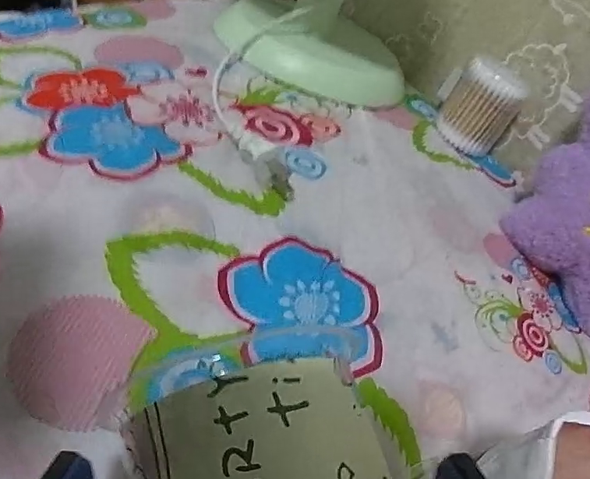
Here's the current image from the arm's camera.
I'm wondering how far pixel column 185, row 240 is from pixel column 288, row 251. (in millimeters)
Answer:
49 mm.
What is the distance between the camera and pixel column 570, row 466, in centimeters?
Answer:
10.8 cm.
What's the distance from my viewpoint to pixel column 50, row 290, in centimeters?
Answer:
16.6 cm.
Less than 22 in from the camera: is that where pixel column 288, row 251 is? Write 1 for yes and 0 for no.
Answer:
1
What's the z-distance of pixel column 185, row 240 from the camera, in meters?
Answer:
0.207 m.
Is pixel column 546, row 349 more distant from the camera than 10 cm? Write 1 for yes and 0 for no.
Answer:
1
